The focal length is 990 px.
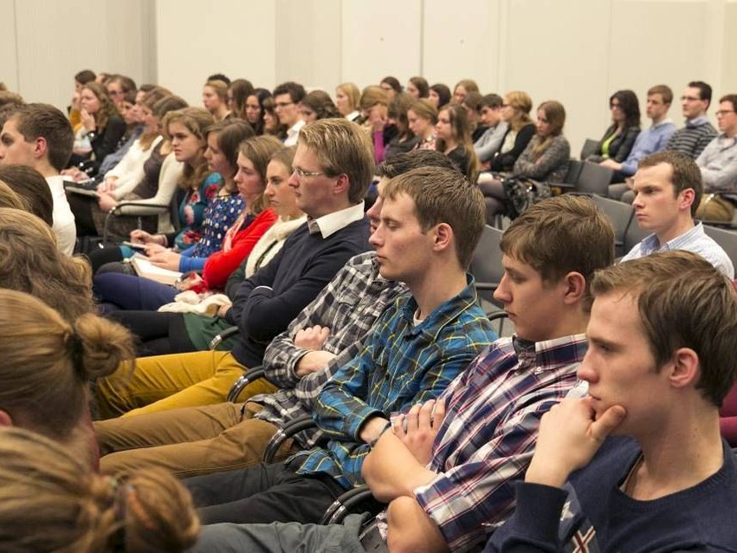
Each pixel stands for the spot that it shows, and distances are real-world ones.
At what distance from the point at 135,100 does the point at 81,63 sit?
3.37 metres

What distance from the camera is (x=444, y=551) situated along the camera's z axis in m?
2.05

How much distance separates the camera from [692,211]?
13.4 ft

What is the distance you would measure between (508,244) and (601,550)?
0.75 metres

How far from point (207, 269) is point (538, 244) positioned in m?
2.63

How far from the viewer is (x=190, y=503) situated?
3.68 ft

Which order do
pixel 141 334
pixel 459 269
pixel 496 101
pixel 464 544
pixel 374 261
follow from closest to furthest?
pixel 464 544, pixel 459 269, pixel 374 261, pixel 141 334, pixel 496 101

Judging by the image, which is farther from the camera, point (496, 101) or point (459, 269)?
point (496, 101)

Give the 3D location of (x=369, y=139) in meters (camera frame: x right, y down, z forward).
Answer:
(0.00, -0.51, 3.74)

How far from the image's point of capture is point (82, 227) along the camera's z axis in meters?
6.81

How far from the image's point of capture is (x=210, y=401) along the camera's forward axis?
11.2 ft

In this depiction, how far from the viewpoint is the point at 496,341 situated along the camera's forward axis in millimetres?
2314

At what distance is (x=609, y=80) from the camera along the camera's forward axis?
12811 millimetres

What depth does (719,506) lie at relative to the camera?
61.5 inches

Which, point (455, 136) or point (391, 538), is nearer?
point (391, 538)

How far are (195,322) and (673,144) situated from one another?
5.91 m

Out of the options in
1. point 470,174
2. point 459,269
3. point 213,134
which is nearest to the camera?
point 459,269

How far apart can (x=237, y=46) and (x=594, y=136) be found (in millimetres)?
4808

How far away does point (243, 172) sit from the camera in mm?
4600

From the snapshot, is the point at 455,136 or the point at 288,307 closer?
the point at 288,307

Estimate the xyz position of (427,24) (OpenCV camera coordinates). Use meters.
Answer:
(0.78, -3.33, 13.13)

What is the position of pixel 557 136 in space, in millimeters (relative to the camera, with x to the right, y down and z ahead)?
(1671, -1238, 8748)

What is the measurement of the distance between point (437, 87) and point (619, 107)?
7.88 ft
